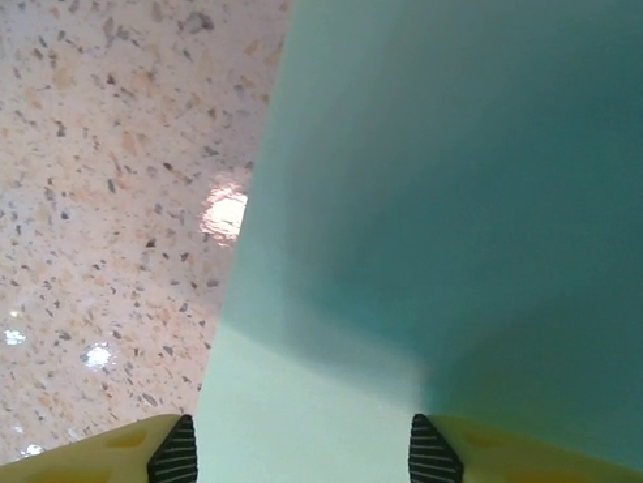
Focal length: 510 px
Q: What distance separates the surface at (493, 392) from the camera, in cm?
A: approximately 9.3 cm
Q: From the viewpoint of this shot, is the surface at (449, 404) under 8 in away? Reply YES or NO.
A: YES
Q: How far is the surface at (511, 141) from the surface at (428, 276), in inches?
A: approximately 1.0 in
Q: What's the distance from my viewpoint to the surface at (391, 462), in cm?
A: approximately 10.7 cm
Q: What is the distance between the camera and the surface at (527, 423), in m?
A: approximately 0.093 m
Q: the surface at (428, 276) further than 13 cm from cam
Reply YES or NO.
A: NO
